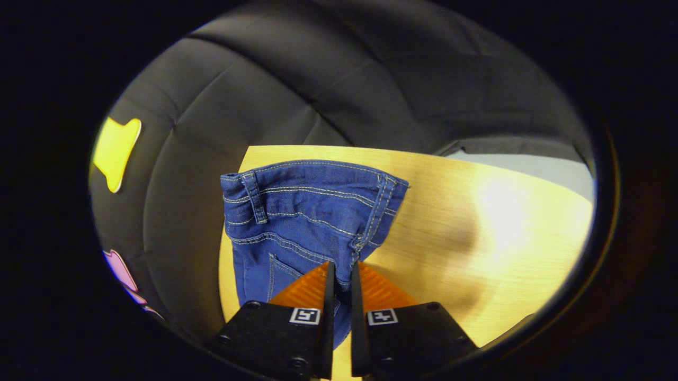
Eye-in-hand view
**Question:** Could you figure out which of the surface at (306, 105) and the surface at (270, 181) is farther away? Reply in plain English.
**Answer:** Looks like the surface at (306, 105).

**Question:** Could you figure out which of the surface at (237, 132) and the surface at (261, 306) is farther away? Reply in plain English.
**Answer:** Looks like the surface at (237, 132).

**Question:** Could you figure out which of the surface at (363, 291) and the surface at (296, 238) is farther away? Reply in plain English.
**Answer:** Looks like the surface at (296, 238).

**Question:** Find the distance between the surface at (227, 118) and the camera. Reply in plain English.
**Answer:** The depth is 29.6 centimetres.

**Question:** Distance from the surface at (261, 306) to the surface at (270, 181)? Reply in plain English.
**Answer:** Around 12.1 centimetres.

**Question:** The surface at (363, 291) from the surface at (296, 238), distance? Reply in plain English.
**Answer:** Looks like 9.5 centimetres.

